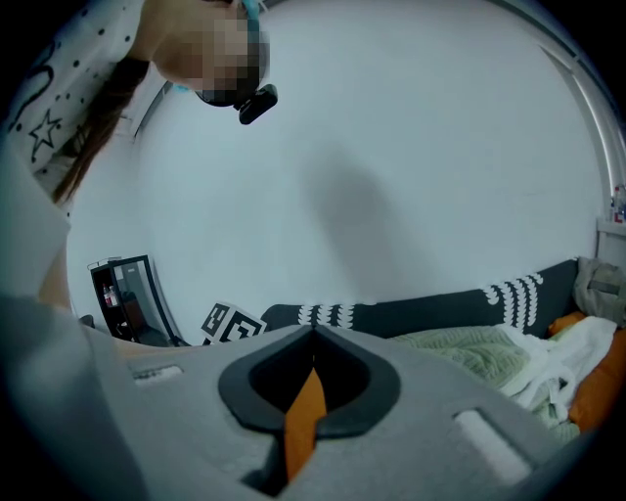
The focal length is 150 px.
Give me the range from the camera to the spot at 308,260. In mm, please. Format: JSON

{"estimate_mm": 479}

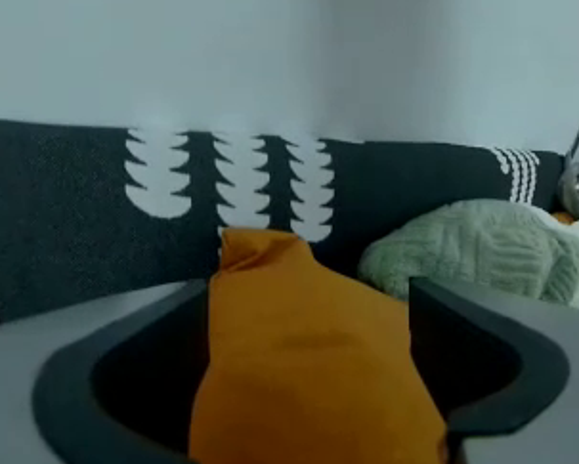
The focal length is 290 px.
Give me the range from the camera to the spot at 474,8. In mm, please. Format: JSON

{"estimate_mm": 280}

